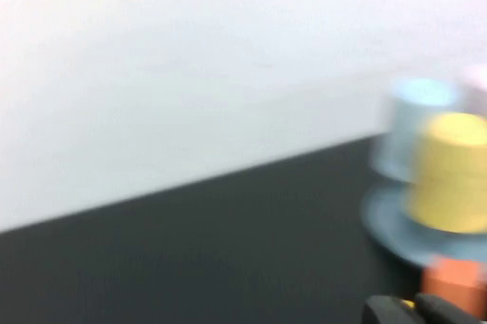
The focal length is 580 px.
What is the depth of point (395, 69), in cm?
72.7
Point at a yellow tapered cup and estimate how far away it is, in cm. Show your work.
Pixel: (449, 171)
Edges: (446, 112), (446, 231)
Apparent span = 231 - 112 = 119 px
Physical span ≈ 10.8 cm
Distance from the camera = focal length × physical span / apparent span = 580 × 10.8 / 119 = 52.6 cm
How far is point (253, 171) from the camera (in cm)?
71.9
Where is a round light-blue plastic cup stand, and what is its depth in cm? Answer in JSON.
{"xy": [387, 228], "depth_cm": 61.1}
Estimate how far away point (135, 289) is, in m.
0.556
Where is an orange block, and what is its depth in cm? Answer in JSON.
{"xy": [454, 285], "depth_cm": 50.5}
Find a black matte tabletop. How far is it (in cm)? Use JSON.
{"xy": [164, 290], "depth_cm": 55.6}
